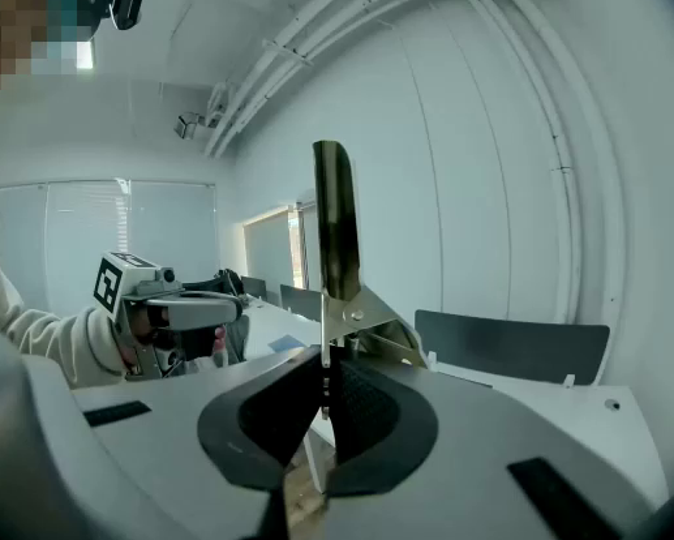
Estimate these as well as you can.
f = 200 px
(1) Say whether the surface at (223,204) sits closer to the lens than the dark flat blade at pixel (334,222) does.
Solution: nope
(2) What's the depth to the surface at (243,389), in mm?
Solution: 64 millimetres
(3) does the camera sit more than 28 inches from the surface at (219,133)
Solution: yep
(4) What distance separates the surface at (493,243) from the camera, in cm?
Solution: 72.8 centimetres
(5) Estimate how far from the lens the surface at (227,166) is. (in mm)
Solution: 2455 millimetres
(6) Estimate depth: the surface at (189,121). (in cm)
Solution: 176.6 centimetres
